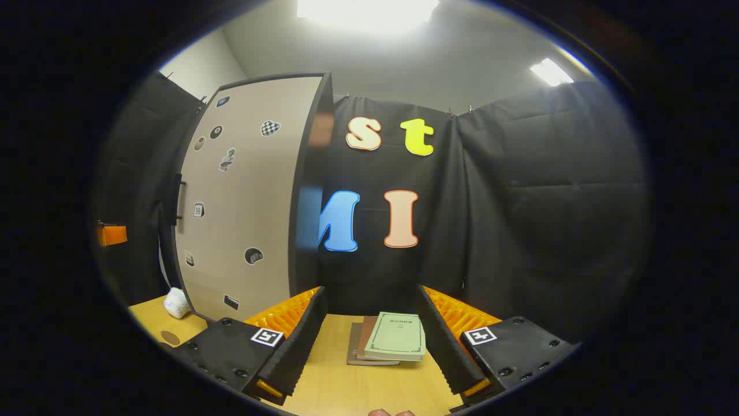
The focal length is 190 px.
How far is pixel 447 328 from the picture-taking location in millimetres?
79

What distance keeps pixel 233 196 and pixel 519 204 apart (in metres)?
0.903

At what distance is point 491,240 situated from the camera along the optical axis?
64.7 cm

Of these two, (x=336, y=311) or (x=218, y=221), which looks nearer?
(x=218, y=221)

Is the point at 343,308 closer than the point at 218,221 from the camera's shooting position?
No

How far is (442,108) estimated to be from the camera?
107.1cm

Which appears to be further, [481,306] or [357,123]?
[357,123]

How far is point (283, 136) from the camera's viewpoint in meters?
0.329

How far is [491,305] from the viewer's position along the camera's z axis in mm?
552

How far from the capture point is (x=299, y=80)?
0.330 metres

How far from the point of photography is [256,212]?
1.064ft

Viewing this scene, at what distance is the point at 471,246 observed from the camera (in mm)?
719

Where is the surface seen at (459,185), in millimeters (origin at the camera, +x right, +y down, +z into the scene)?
(447, -158, 855)

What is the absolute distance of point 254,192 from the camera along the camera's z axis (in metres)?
0.323

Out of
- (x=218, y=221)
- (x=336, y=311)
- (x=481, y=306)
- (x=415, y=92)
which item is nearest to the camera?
(x=218, y=221)

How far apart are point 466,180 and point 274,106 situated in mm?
867

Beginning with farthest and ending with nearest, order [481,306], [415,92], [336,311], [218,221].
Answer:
[415,92] → [336,311] → [481,306] → [218,221]

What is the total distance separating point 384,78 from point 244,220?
144.4cm

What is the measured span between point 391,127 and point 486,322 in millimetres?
1129

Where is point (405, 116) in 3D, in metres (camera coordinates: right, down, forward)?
(0.222, -0.698, 1.025)

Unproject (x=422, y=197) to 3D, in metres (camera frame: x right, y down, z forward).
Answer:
(0.277, -0.093, 0.958)

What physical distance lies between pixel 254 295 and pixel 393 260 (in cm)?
72.1

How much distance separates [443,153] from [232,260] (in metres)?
1.110
